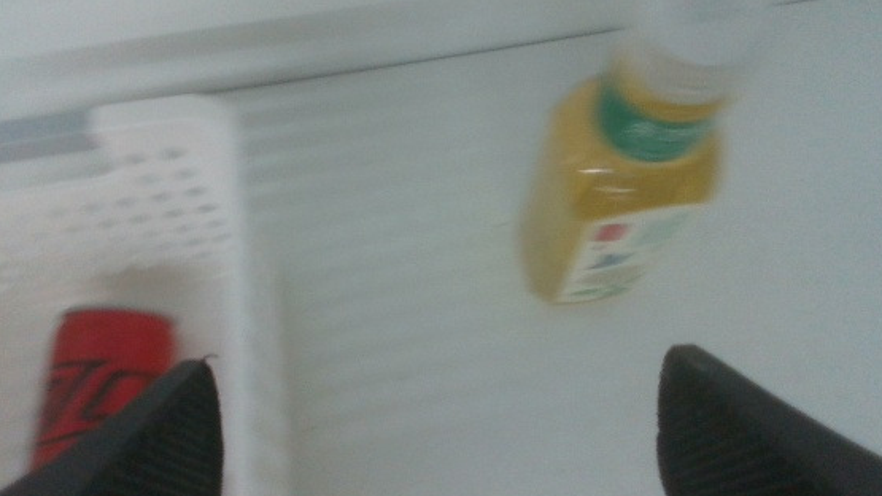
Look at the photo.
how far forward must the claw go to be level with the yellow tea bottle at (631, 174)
Estimated 14.8 cm.
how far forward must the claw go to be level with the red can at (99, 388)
Estimated 15.9 cm.
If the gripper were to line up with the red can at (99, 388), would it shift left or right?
The red can at (99, 388)? left.
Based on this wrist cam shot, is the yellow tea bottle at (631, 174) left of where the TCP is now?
no
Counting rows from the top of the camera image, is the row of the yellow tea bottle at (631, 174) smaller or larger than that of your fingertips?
The row number is smaller for the yellow tea bottle at (631, 174).
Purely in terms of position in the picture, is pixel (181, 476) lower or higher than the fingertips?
In the picture, pixel (181, 476) appears lower than the fingertips.
